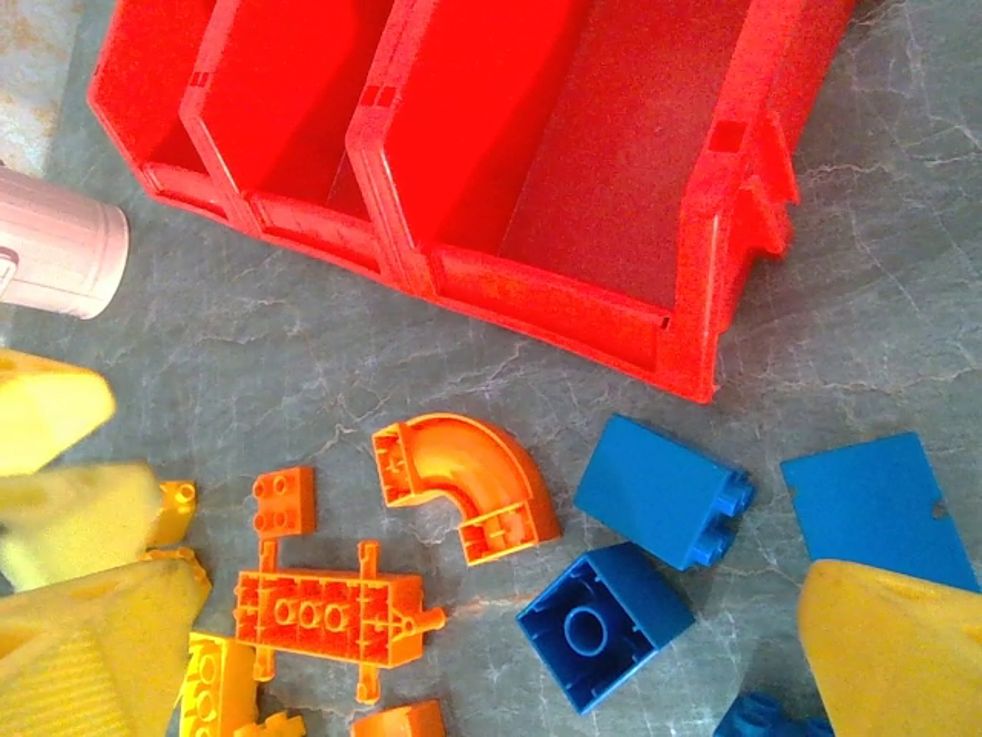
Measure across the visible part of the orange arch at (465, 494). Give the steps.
Actual size ~ 6.3 cm
Endpoints: (437, 414), (489, 561)
Apparent size = sqrt((489 - 437)**2 + (561 - 414)**2) = 156 px
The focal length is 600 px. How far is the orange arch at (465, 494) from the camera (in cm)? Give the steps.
Distance from the camera = focal length * actual size / apparent size = 600 * 6.3 / 156 = 24.2 cm
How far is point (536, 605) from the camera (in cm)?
17.9
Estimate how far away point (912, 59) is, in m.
0.18
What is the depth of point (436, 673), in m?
0.24
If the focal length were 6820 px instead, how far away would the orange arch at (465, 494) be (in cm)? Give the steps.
Distance from the camera = focal length * actual size / apparent size = 6820 * 6.3 / 156 = 275.4 cm
